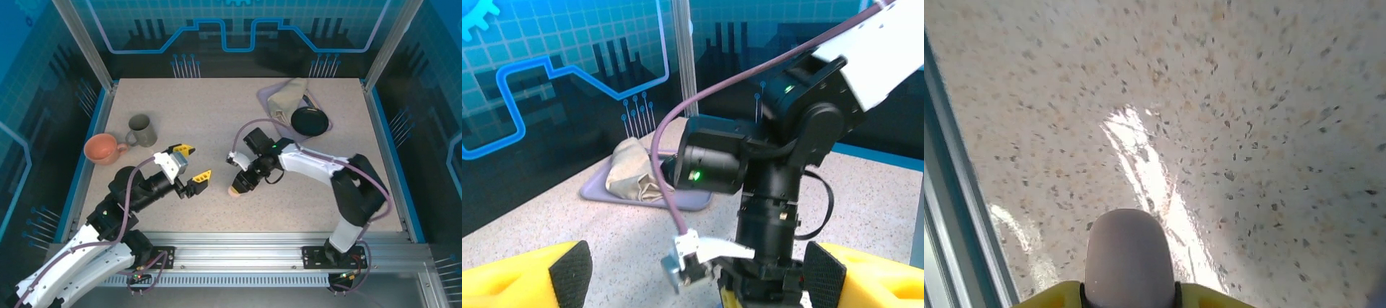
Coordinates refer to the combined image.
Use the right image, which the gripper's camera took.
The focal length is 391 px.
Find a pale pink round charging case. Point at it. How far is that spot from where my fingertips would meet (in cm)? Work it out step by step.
Where the fingertips would meet: at (1133, 305), depth ~ 9.3 cm
Pale pink round charging case: at (1127, 281), depth ~ 7.8 cm
Forward = object depth - fingertip depth = 7.8 - 9.3 = -1.5 cm
Right of the fingertips ~ -0.2 cm
Down from the fingertips ~ -1.0 cm
Total distance = sqrt(forward**2 + right**2 + down**2) = sqrt((-1.5)**2 + (-0.2)**2 + (-1.0)**2) = 1.8 cm
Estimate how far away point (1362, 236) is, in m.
0.131
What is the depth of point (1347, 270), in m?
0.133
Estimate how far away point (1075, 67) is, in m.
0.195
